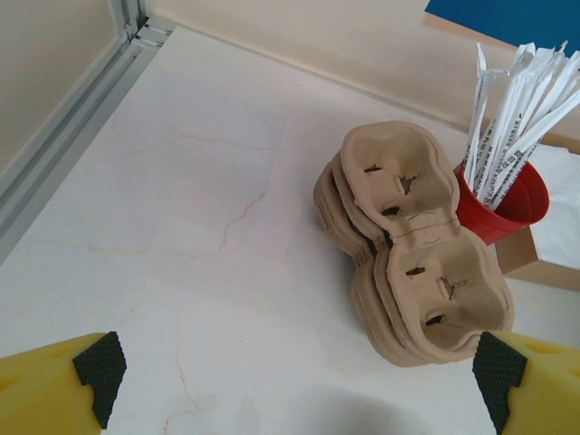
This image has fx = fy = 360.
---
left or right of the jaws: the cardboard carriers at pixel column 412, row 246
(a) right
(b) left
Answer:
(a) right
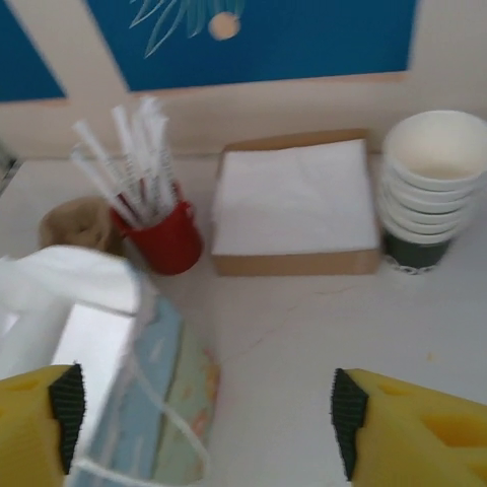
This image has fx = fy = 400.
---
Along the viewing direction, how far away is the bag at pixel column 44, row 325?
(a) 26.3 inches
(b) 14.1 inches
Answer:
(b) 14.1 inches
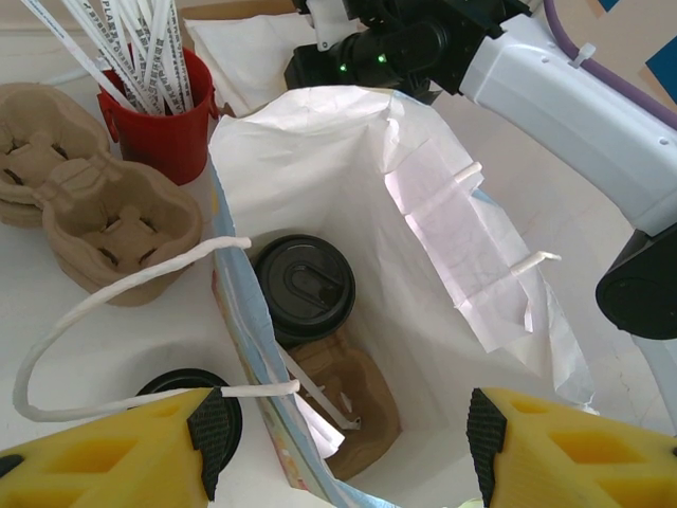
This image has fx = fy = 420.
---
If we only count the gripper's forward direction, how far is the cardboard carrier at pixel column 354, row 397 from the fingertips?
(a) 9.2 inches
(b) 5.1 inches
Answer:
(a) 9.2 inches
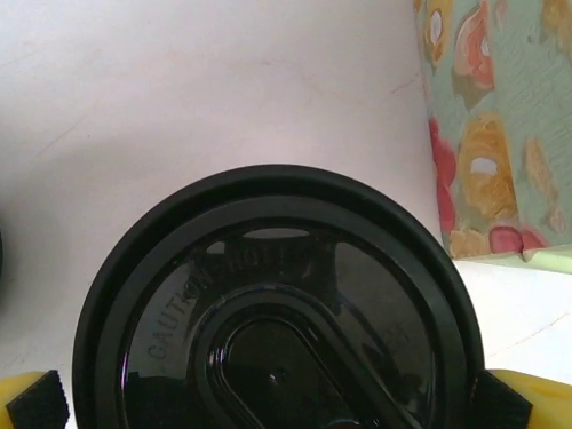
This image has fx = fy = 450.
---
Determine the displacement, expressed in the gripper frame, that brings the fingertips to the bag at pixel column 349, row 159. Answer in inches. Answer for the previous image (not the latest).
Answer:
right 0.2 inches, up 0.1 inches, forward 9.3 inches
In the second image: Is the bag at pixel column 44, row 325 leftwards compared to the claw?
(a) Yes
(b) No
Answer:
(a) Yes
